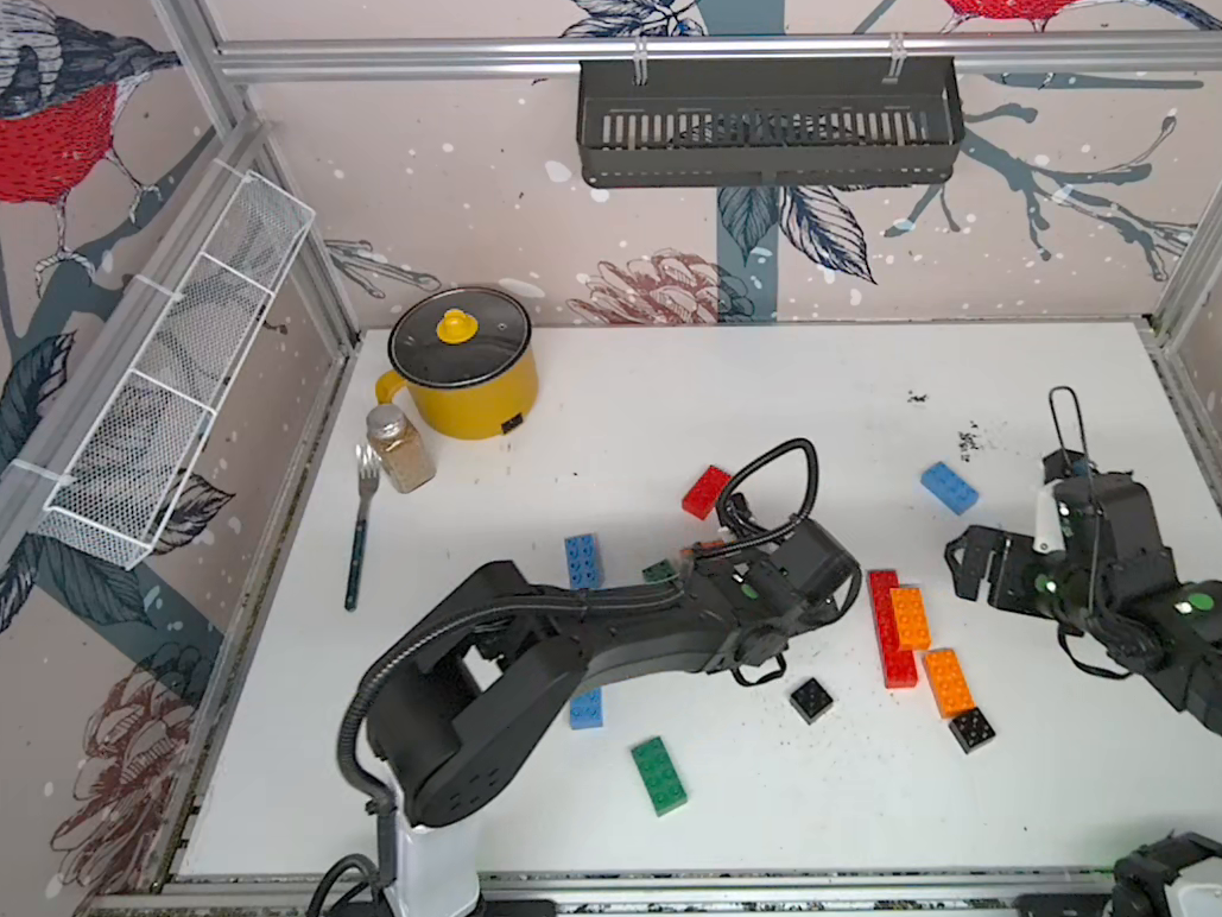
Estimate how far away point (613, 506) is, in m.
1.045
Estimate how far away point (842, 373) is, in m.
1.189
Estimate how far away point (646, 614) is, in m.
0.579
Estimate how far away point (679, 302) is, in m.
1.246
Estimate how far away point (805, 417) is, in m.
1.118
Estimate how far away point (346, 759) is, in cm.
45.8
